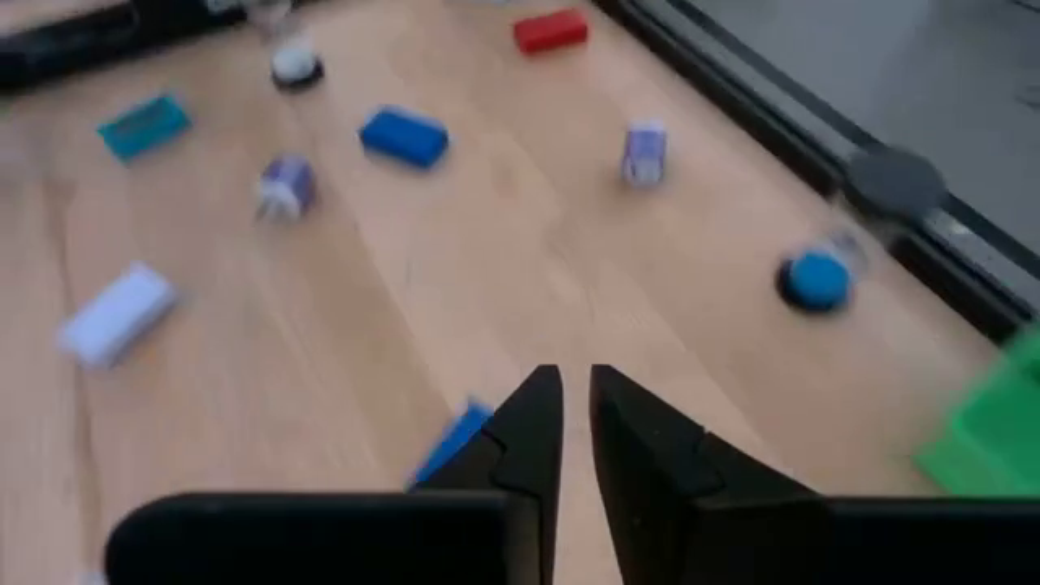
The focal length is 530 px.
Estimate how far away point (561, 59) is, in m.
0.467
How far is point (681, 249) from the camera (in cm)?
35.6
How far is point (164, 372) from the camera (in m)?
0.321
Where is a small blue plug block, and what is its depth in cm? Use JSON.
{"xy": [147, 127], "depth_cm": 42.2}
